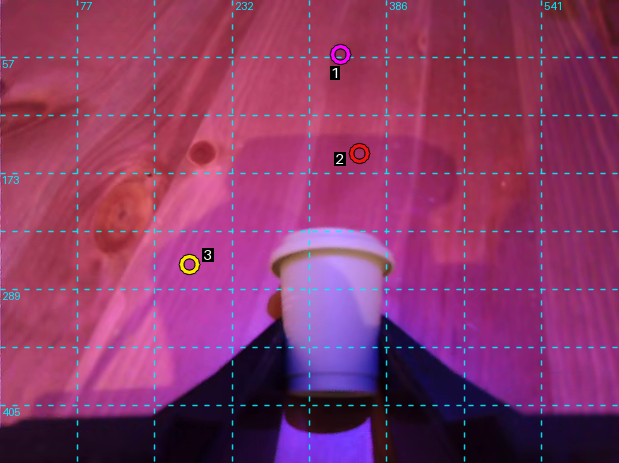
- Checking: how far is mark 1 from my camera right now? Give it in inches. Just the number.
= 8.8
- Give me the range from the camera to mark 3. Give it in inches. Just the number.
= 6.0
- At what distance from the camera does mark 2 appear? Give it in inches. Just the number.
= 7.3
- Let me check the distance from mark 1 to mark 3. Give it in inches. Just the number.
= 5.4
